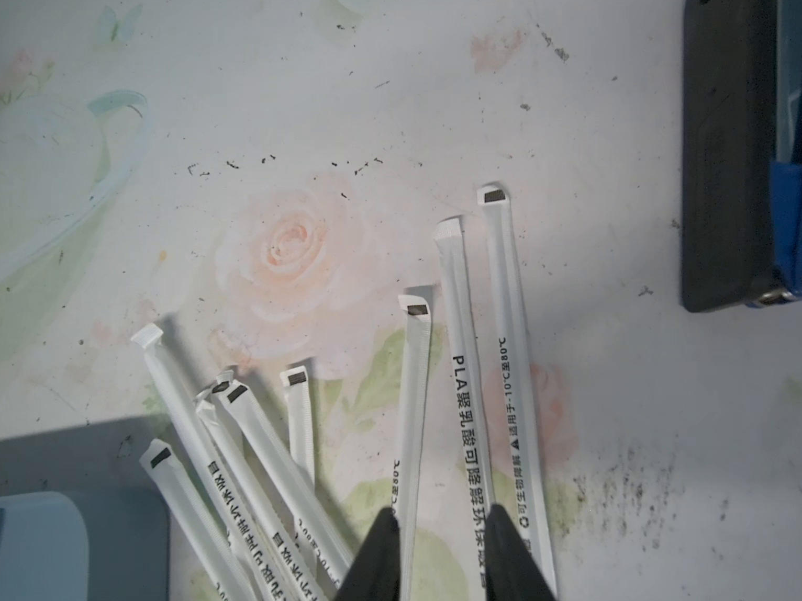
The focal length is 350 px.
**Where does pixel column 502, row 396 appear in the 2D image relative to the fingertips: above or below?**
Pixel column 502, row 396 appears above the fingertips in the 2D image.

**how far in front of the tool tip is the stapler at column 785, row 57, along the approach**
10.8 centimetres more.

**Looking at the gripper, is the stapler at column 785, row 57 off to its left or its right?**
Right.

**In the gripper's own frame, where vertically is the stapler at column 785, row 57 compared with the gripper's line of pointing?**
11.2 centimetres up in the tool frame.

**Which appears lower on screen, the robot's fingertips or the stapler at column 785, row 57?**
The robot's fingertips are lower in the photo.

